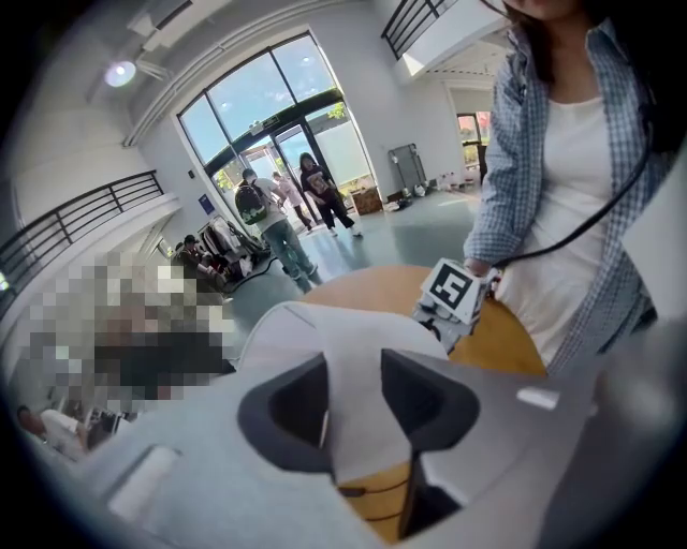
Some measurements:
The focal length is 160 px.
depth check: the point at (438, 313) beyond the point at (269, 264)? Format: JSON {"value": false}
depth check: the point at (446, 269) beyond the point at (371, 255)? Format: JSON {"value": false}
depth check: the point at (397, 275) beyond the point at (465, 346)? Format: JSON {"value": true}
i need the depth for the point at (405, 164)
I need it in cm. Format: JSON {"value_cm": 270.0}
